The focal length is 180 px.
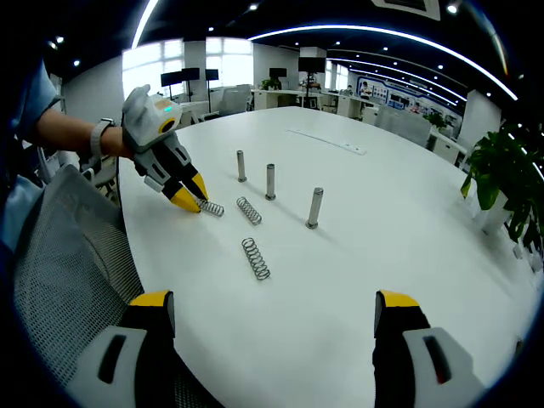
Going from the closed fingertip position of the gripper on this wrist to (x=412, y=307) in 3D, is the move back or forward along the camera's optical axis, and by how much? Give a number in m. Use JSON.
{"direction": "back", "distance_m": 0.060}

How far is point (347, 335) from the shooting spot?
0.434 feet

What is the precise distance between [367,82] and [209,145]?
307.01 inches

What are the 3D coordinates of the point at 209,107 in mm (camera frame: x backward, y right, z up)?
(-3975, -1767, 2759)

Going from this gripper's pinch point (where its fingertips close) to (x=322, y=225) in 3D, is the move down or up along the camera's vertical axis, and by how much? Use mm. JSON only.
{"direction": "up", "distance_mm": 40}

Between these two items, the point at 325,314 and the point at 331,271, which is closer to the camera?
the point at 325,314

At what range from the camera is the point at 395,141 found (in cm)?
66.6

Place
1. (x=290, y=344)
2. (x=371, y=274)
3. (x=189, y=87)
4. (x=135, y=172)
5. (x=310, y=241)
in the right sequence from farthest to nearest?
(x=189, y=87), (x=135, y=172), (x=310, y=241), (x=371, y=274), (x=290, y=344)

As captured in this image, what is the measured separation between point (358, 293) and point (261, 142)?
1.533ft

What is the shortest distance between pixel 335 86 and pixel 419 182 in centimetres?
754.7

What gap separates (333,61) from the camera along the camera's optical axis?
5.050m

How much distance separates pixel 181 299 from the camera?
0.156 metres

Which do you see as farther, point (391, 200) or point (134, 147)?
point (391, 200)

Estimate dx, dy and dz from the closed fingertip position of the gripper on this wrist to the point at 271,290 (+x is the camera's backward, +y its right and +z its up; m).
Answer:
(-0.049, -0.008, -0.022)

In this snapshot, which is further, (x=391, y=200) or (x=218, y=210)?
(x=391, y=200)

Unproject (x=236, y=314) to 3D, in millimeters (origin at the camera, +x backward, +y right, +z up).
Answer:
(-152, -38, -102)

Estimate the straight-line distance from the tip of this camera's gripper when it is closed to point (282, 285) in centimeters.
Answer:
5.6

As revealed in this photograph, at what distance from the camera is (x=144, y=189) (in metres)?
0.314

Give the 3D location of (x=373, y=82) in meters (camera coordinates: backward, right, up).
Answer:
(-4.940, 3.893, 5.078)

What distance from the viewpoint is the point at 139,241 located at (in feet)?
0.690

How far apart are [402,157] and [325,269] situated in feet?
1.838

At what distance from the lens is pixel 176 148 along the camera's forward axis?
23.8 centimetres

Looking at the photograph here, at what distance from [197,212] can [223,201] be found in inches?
1.85

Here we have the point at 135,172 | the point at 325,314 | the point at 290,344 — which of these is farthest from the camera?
the point at 135,172

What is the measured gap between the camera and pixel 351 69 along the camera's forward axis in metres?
5.252

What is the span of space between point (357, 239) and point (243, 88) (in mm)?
3012

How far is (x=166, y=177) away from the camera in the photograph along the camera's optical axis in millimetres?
218
